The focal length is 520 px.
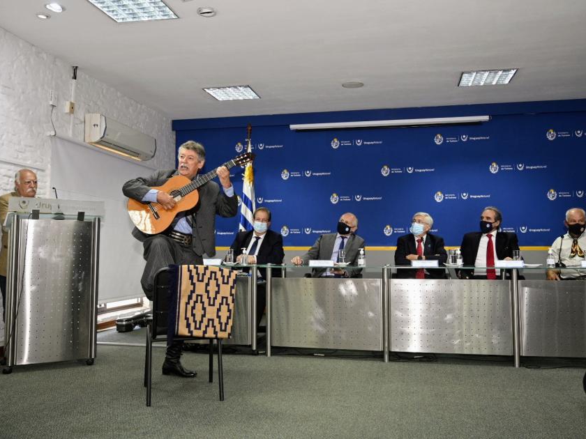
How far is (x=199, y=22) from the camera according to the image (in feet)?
15.3

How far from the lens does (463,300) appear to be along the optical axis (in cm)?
430

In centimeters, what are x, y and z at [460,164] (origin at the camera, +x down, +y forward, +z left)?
(-78, 729, -235)

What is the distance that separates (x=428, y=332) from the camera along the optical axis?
432cm

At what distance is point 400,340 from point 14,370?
9.86 ft

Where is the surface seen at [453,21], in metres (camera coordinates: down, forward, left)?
(-1.75, 4.60, -1.42)

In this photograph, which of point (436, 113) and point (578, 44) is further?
point (436, 113)

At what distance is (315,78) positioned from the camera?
6176mm

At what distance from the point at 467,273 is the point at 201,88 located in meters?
3.92

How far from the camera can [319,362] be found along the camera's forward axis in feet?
14.0

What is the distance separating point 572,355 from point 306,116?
493 centimetres

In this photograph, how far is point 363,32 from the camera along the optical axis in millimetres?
4848

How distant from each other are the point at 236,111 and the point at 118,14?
3.20 m

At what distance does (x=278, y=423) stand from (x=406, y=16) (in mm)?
3522

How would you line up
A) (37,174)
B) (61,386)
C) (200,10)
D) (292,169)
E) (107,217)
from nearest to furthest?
(61,386), (200,10), (37,174), (107,217), (292,169)

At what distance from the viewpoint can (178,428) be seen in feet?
8.26

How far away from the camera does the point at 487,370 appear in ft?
13.0

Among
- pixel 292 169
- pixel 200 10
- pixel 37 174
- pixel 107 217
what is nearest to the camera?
pixel 200 10

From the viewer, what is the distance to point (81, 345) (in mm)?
4081

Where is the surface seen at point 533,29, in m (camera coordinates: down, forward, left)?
(-1.73, 4.73, -2.19)

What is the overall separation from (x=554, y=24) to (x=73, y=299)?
185 inches

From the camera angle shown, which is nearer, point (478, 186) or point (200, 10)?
point (200, 10)

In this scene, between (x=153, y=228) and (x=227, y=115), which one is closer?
(x=153, y=228)
